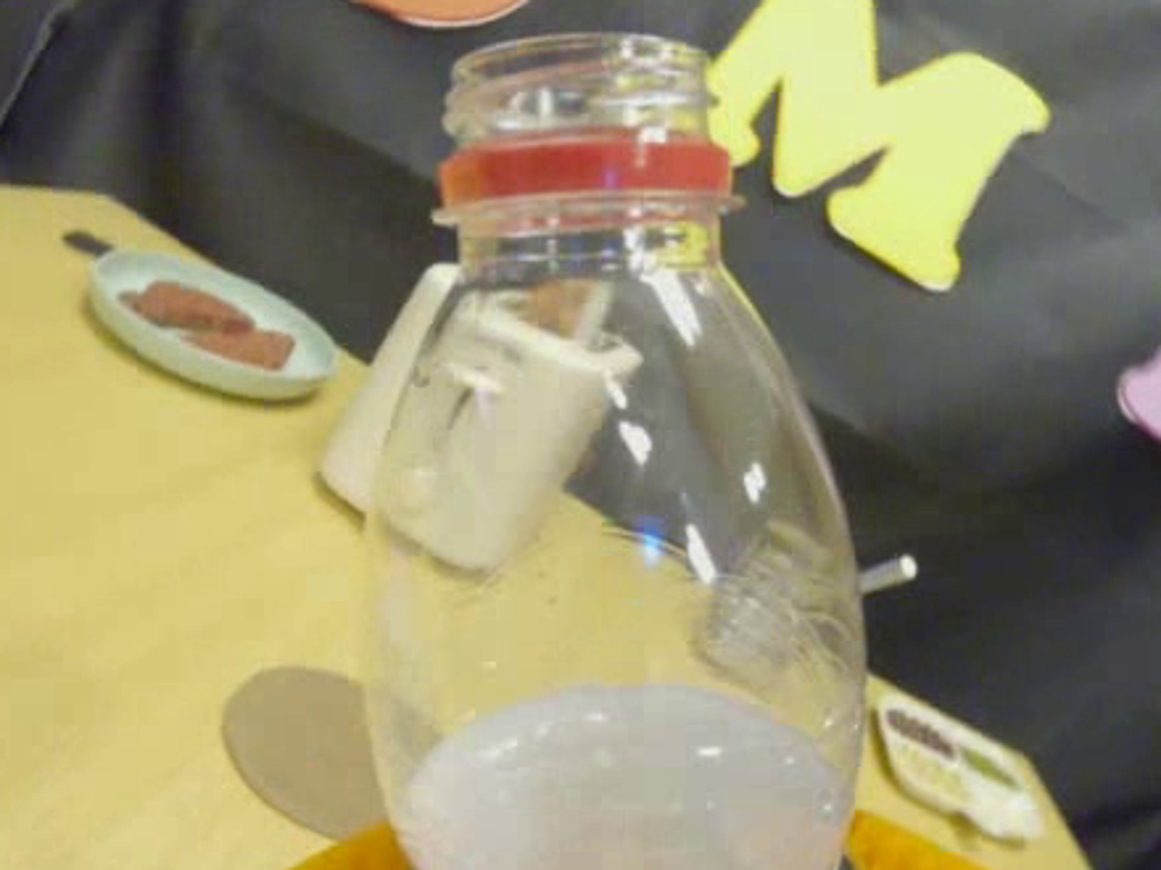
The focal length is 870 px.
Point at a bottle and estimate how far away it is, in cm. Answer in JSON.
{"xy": [608, 525], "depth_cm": 8.7}
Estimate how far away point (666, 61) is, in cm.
8.8
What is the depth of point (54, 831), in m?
0.194
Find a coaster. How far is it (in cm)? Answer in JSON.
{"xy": [302, 705], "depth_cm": 31.2}
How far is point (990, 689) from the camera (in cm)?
82.7
